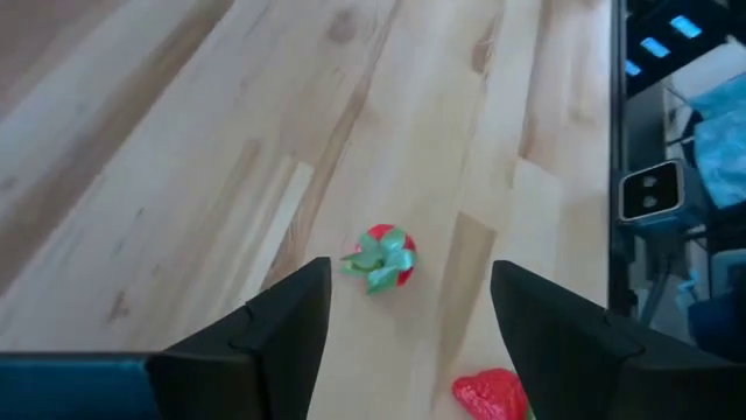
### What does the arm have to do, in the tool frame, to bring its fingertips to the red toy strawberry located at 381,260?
Left 0.7 centimetres; down 2.9 centimetres; forward 6.9 centimetres.

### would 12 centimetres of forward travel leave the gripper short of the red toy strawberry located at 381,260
Nope.

